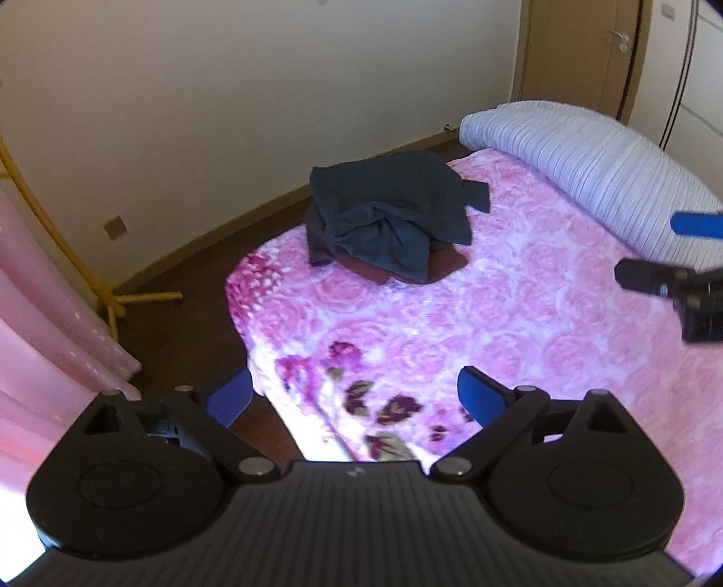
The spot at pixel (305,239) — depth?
65.1 centimetres, roughly.

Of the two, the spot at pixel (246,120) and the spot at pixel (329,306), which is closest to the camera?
The spot at pixel (329,306).

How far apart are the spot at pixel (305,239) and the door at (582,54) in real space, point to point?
They're about 196.1 centimetres apart.

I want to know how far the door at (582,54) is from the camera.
Somewhere near 121.3 centimetres.

